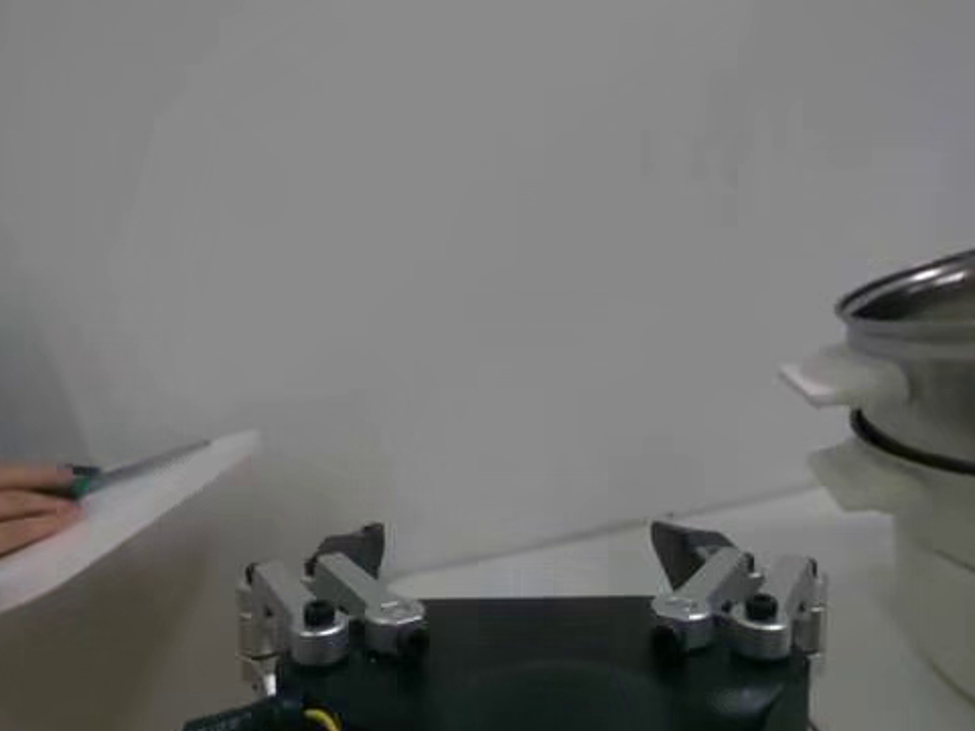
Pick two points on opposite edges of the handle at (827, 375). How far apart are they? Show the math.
Actual span ≈ 6.8 cm
Edge pixels: (781, 375), (905, 375)
Span in the image = 905 - 781 = 124 px
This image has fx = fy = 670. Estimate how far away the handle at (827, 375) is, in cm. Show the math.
Depth = focal length · actual span / span in the image = 670 · 6.8 / 124 = 36.7 cm
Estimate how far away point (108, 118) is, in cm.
71.4
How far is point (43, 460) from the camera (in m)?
0.787
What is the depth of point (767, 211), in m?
0.645
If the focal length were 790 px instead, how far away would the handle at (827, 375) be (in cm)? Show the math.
Depth = focal length · actual span / span in the image = 790 · 6.8 / 124 = 43.3 cm
